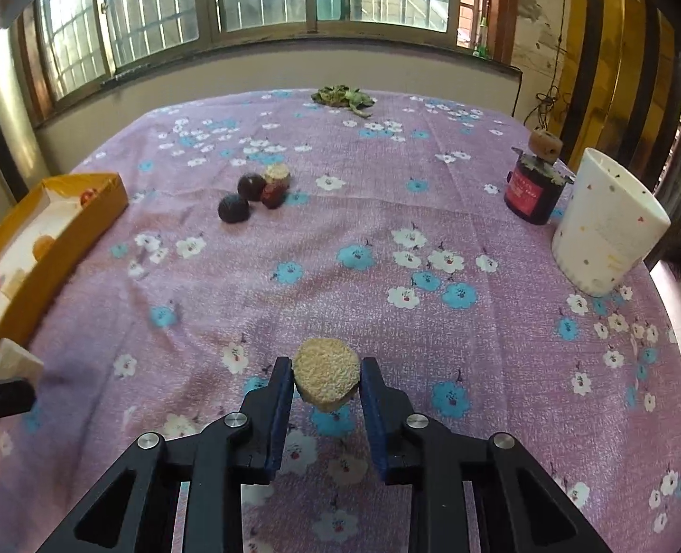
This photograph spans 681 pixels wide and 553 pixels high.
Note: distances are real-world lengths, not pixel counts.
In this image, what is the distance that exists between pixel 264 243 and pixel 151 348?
0.111 m

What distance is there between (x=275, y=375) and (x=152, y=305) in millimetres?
128

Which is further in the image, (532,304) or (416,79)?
(416,79)

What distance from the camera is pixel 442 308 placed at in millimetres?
180

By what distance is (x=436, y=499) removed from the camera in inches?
1.90

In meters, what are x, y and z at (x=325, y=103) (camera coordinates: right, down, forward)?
(-0.022, -0.310, 0.455)

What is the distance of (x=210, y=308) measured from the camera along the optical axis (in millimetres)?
173

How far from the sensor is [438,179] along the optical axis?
287 mm

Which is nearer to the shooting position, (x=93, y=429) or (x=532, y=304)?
(x=93, y=429)

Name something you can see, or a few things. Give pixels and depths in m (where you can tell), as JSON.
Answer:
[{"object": "white spotted cup", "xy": [607, 232]}, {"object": "red date", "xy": [272, 195], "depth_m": 0.234}, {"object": "flowered purple cloth", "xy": [373, 267], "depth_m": 0.200}, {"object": "round pale fruit slice", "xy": [326, 373], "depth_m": 0.111}, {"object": "dark red jar", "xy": [532, 188], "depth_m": 0.227}]

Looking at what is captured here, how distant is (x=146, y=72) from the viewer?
2.941ft

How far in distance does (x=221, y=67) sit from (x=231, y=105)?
800 mm

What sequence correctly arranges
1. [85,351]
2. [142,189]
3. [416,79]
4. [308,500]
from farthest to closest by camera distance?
[416,79] > [142,189] > [85,351] > [308,500]

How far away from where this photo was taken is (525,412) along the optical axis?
13.2 centimetres

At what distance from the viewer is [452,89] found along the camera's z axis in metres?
0.995

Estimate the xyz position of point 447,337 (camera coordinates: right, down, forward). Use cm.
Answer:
(6.5, 3.6, 16.6)

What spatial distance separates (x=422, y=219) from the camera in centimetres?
24.0

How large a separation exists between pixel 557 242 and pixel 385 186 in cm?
17.5
